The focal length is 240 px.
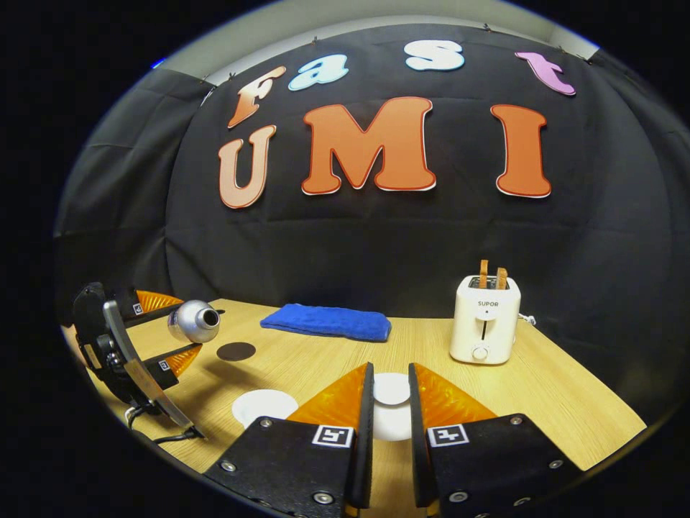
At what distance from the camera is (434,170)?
507 millimetres

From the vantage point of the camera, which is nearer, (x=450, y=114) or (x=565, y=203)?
(x=565, y=203)

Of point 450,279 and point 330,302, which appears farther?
point 330,302

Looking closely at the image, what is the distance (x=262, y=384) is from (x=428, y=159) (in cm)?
67.8

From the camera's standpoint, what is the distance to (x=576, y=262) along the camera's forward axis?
1.210 ft

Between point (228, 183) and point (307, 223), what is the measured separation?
1.407ft

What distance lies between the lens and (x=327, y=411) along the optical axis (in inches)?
3.39

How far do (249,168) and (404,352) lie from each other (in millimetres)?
826

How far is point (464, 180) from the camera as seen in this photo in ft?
1.581

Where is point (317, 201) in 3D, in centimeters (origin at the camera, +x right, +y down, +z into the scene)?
(-8.7, -19.4, 66.3)

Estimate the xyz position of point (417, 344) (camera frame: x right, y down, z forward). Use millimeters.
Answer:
(166, 232, 493)

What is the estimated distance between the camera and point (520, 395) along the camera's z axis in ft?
0.714

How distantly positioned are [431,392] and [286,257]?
0.703 metres

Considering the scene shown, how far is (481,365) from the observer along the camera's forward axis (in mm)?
342

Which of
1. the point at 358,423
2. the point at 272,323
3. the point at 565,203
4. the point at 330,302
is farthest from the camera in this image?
the point at 330,302

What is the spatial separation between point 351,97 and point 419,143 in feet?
0.958

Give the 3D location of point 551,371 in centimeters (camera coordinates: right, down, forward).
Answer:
(36.1, 23.7, 23.8)

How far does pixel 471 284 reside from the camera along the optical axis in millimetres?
446

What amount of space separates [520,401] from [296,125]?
3.137ft

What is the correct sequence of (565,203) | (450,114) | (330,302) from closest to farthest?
(565,203) < (450,114) < (330,302)

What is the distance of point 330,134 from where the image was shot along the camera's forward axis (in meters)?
0.592

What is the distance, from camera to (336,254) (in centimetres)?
68.2

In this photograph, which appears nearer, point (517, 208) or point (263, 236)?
point (517, 208)
